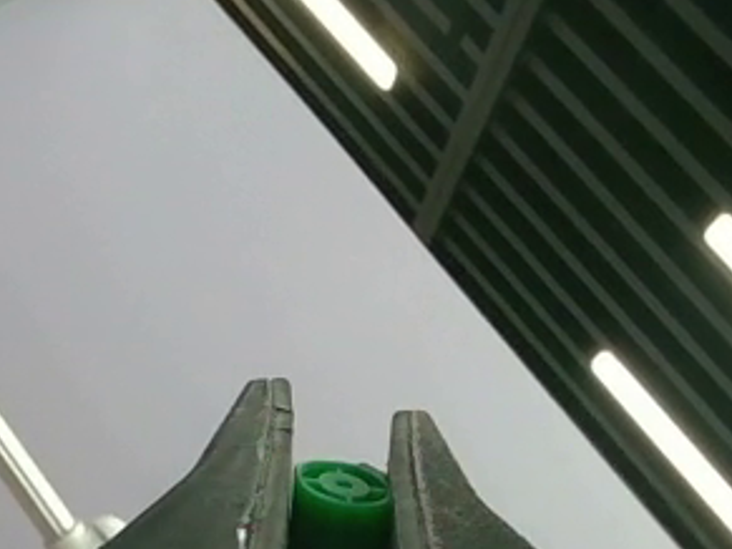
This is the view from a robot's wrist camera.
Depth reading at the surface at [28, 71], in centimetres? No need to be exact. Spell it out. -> Ninety-two centimetres
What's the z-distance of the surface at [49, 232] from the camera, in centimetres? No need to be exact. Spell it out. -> Eighty-seven centimetres
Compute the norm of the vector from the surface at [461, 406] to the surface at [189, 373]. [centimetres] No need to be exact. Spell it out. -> Twenty-two centimetres
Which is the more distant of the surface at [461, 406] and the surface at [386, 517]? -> The surface at [461, 406]
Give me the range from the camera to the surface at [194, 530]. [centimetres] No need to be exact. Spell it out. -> Ten centimetres
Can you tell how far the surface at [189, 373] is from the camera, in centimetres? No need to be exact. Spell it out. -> Eighty-four centimetres
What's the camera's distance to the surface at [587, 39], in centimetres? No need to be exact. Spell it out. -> Two hundred twenty-three centimetres
